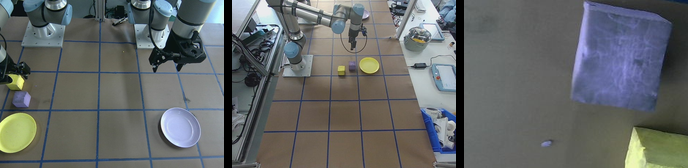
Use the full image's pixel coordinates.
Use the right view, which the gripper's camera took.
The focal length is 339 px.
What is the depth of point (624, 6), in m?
0.273
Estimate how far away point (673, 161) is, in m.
0.246
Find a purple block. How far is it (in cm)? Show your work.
Location: (620, 65)
Endpoints: (576, 50), (662, 64)
Apparent size = sqrt((662 - 576)^2 + (64 - 50)^2) = 87 px
Actual size ≈ 5.7 cm
Distance = focal length * actual size / apparent size = 339 * 5.7 / 87 = 22.2 cm
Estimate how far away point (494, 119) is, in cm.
28.8
